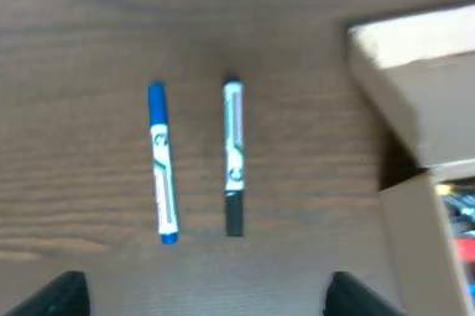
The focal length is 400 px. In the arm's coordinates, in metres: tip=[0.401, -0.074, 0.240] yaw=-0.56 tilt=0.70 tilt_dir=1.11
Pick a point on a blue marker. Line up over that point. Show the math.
Blue marker: at (157, 100)
Going straight down, the gripper lands at: (225, 262)
Error right in the image ≈ -0.060 m
Error up in the image ≈ 0.139 m
Image right, in the arm's axes = (cos(yaw), sin(yaw)) = (cos(-0.56), sin(-0.56)) = (0.847, -0.531)
Image up, in the arm's axes = (-sin(yaw), cos(yaw)) = (0.531, 0.847)
Move = error right * image right + error up * image up = -0.060 * (0.847, -0.531) + 0.139 * (0.531, 0.847) = (0.023, 0.150) m
Goal = tip + move = (0.401, -0.074) + (0.023, 0.150) = (0.424, 0.076) m
Length of the move = sqrt(0.023^2 + 0.150^2) = 0.152 m
Already lined up (within 0.02 m)? 0.152 >= 0.02, so no
